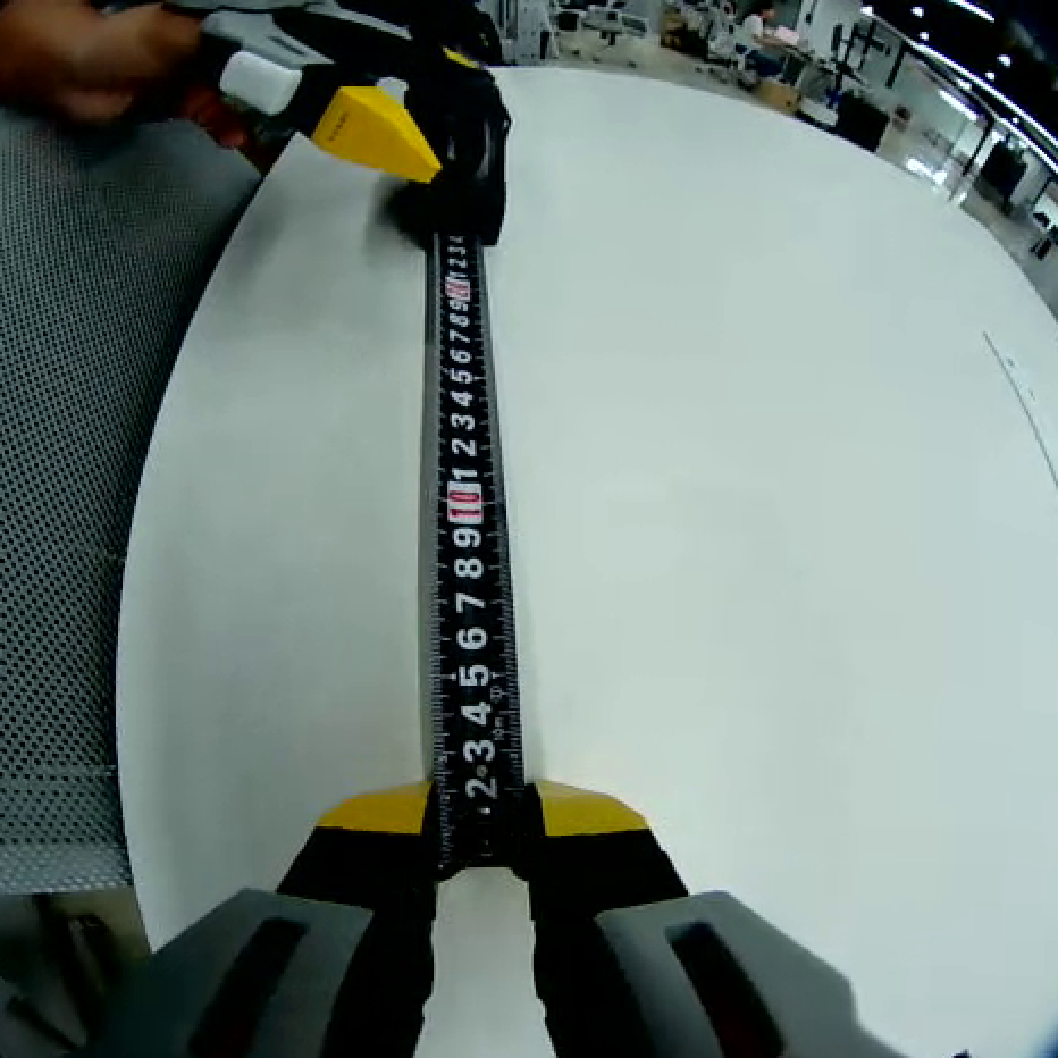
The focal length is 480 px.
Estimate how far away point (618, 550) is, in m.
0.147
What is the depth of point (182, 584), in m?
0.150
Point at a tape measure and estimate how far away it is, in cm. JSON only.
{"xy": [475, 709], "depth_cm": 12.1}
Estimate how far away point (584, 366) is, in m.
0.171
